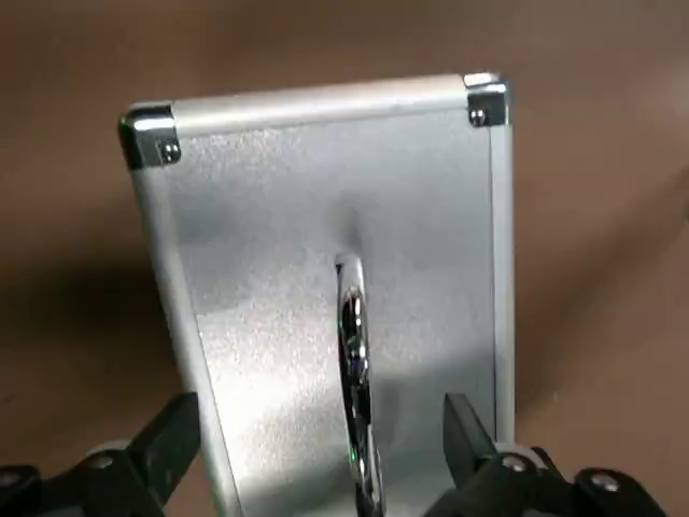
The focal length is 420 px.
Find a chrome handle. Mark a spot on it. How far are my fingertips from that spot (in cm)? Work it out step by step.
Where the fingertips would meet: pixel (324, 400), depth ≈ 15.6 cm
Chrome handle: pixel (354, 371), depth ≈ 16.2 cm
Ahead = object depth − fingertip depth = 16.2 − 15.6 = 0.6 cm
Right of the fingertips ≈ 1.1 cm
Down from the fingertips ≈ -0.9 cm
Total distance = √(ahead² + right² + down²) = √(0.6² + 1.1² + (-0.9)²) = 1.5 cm
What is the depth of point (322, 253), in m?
0.173
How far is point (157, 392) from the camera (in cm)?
34.2
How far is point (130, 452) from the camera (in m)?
0.106
